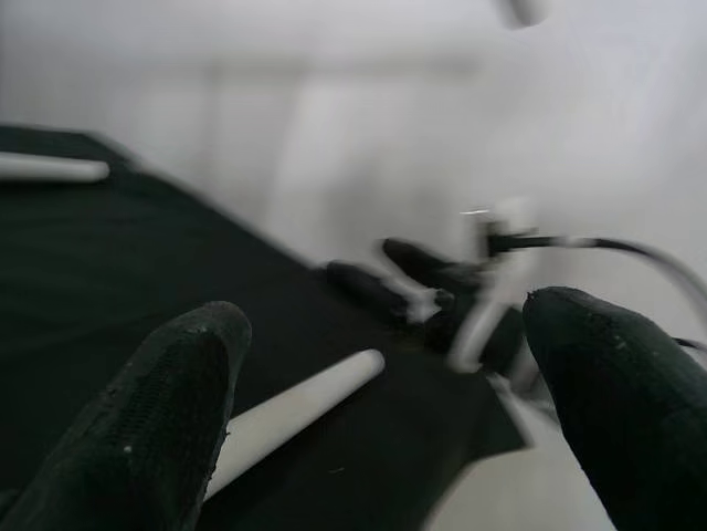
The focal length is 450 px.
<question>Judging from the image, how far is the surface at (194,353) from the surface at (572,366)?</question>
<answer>6.5 centimeters.</answer>
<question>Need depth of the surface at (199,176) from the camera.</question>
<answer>87.1 centimeters.</answer>
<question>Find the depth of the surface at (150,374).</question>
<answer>6.9 centimeters.</answer>
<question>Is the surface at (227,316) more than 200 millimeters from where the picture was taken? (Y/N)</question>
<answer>N.</answer>
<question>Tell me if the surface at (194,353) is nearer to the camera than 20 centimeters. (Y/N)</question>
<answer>Y.</answer>
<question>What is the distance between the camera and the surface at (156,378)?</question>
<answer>6.8 centimeters.</answer>
